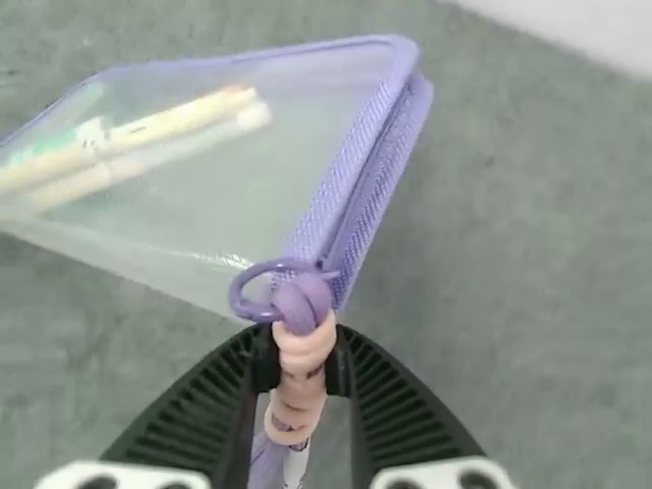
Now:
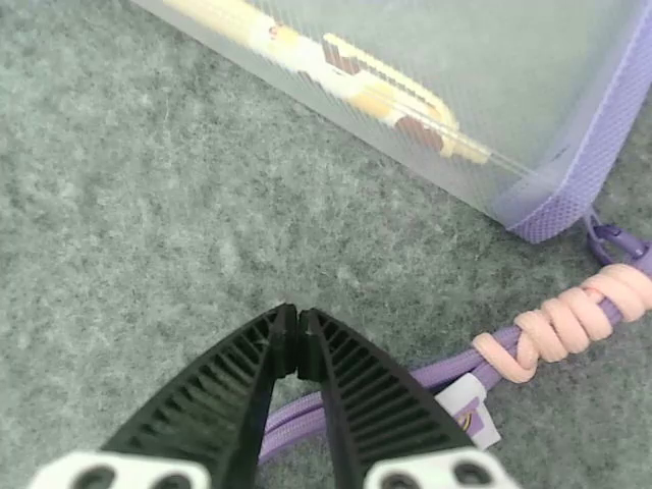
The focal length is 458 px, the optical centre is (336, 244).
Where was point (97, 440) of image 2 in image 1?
out of view
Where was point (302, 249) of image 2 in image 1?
hidden
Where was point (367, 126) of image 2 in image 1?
hidden
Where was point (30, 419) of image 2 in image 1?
out of view
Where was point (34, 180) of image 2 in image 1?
out of view
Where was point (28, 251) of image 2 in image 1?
out of view
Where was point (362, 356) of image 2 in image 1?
on the gripper
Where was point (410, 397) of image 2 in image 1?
on the gripper
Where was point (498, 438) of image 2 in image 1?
out of view
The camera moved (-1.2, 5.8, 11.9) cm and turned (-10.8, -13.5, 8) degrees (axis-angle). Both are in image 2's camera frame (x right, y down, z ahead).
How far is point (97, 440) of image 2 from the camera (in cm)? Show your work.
Match in image 1: out of view, so can't triangulate
Depth by eye ≈ 13.2 cm
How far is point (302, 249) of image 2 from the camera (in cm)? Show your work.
Match in image 1: hidden, so can't triangulate
Depth by eye ≈ 13.9 cm
